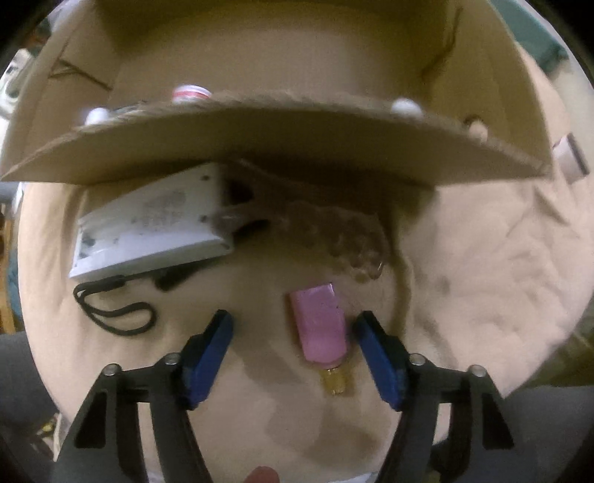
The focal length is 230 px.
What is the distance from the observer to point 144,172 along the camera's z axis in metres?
0.100

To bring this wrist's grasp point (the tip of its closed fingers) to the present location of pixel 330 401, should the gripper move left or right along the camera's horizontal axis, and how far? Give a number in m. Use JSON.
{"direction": "right", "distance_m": 0.020}

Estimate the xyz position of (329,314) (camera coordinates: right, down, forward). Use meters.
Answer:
(0.017, 0.030, 0.107)

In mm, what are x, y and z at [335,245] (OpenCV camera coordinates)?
(21, -4, 114)

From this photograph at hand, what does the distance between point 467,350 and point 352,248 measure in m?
0.106

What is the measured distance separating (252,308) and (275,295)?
1.4cm

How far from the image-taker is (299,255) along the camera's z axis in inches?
4.48

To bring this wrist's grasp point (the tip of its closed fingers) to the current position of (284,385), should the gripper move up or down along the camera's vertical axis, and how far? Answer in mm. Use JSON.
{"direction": "down", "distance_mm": 35}

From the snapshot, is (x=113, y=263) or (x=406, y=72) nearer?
(x=113, y=263)

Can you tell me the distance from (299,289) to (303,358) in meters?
0.036

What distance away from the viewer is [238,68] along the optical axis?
11.5 cm

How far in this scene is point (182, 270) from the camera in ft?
0.369

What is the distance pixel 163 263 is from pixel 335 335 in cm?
8.9

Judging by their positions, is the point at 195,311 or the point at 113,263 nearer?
the point at 113,263

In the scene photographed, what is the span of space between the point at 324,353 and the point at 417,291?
0.061 meters

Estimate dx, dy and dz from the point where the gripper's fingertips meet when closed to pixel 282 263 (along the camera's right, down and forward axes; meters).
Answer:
(-0.006, -0.030, -0.017)

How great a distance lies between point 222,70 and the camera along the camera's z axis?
11.5 cm

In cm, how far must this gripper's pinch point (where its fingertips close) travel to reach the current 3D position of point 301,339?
2.5

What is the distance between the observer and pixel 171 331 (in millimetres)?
108

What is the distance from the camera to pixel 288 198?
4.29 inches

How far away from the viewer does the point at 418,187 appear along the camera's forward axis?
0.118m

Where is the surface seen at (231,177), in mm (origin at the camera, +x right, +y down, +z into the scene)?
(-29, -34, 98)

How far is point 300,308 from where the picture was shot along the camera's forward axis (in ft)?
0.351
